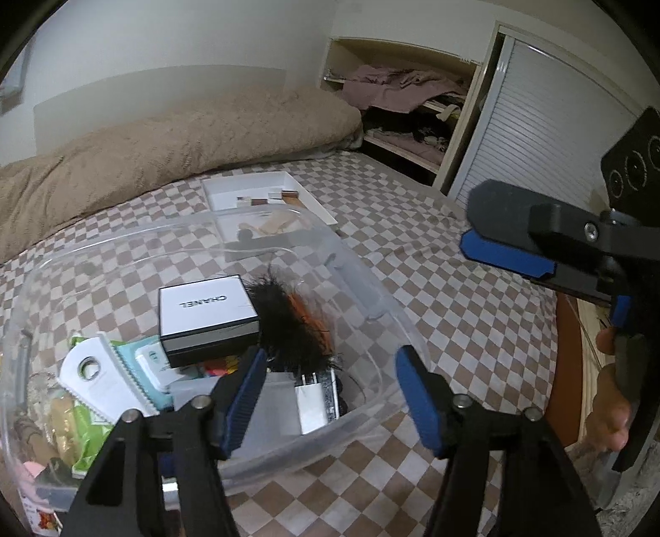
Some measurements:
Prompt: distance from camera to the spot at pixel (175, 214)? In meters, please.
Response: 0.57 m.

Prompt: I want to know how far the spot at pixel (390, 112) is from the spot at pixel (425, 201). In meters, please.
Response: 0.57 m.

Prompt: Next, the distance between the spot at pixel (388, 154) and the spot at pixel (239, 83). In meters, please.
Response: 0.79 m.

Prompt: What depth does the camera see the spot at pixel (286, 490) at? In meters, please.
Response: 0.22 m.

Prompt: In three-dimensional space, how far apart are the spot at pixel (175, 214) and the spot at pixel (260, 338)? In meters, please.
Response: 0.49 m.

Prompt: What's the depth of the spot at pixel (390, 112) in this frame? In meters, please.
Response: 1.09 m.

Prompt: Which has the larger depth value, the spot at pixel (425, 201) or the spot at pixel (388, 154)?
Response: The spot at pixel (388, 154).

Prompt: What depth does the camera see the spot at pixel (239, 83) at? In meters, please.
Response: 0.87 m.

